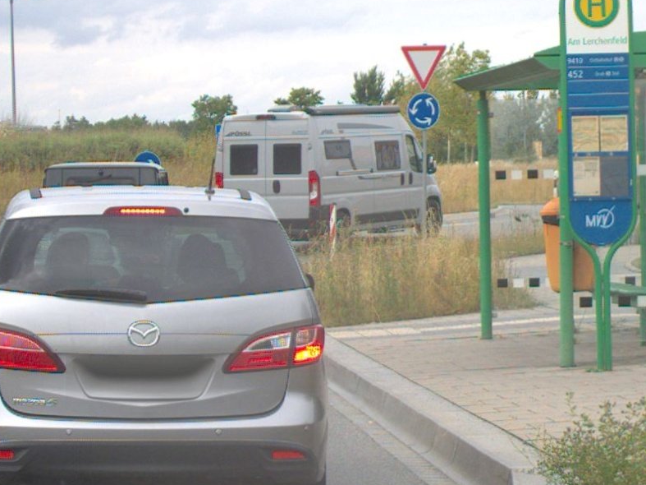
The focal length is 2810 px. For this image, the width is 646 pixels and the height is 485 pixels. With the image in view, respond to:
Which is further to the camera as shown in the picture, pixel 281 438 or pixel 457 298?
pixel 457 298

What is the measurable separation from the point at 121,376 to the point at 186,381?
0.30m

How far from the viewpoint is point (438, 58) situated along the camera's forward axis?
46.2 metres

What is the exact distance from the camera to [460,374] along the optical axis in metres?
22.0

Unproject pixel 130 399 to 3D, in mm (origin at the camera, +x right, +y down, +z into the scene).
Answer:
(-840, 681, 12295)

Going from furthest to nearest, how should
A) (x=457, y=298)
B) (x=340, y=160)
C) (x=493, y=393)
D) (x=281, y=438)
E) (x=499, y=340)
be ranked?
1. (x=340, y=160)
2. (x=457, y=298)
3. (x=499, y=340)
4. (x=493, y=393)
5. (x=281, y=438)

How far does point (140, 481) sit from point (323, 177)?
120 ft

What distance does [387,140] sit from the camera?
50388 millimetres

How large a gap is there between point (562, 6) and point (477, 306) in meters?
10.9

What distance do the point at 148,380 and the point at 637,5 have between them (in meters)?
9.39

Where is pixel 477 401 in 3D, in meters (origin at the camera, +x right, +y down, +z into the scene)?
(1.05, 1.07, 19.18)

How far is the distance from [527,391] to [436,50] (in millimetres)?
26747

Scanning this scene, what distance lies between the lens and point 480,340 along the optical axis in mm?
26119

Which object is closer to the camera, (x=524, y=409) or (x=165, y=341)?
(x=165, y=341)

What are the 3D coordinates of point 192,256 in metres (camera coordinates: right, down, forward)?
(-0.58, 0.06, 12.48)

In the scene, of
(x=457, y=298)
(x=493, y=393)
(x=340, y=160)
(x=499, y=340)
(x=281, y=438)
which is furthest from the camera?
(x=340, y=160)

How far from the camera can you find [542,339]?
2608 cm

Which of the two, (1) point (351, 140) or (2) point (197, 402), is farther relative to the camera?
(1) point (351, 140)

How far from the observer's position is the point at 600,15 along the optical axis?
20.9 meters

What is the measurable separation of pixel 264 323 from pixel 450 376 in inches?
383

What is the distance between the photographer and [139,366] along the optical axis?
40.0ft

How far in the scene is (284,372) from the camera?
12297 mm

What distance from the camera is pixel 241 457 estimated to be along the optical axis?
12187mm
